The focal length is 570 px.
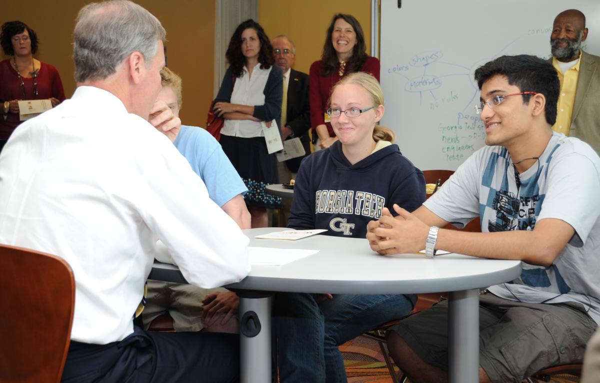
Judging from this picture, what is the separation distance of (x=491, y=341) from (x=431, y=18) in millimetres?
3006

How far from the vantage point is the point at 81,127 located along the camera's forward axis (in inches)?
46.9

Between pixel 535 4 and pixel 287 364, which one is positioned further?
pixel 535 4

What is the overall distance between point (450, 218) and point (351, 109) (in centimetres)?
64

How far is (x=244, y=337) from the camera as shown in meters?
1.38

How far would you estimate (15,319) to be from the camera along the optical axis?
105 centimetres

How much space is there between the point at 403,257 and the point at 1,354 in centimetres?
96

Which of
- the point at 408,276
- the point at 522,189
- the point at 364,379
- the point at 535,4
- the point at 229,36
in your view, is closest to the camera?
the point at 408,276

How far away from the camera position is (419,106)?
13.6 feet

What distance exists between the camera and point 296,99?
4777mm

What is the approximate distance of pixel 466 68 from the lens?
3.90 m

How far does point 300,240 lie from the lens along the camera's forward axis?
1803mm

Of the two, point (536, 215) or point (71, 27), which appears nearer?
point (536, 215)

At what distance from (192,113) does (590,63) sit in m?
5.12

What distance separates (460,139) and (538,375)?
2.56m

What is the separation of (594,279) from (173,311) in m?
1.36

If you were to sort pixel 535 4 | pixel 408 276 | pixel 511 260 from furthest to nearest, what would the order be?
pixel 535 4, pixel 511 260, pixel 408 276

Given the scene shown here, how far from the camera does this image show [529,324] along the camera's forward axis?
1567 mm

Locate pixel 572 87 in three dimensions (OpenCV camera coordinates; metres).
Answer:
(1.58, -0.61, 3.33)

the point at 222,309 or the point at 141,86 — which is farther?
the point at 222,309

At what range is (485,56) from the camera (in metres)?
3.83

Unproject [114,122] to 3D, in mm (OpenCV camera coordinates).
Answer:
(-395, -148, 1217)

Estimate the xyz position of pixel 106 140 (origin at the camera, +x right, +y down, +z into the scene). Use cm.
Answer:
(-40, -11, 118)
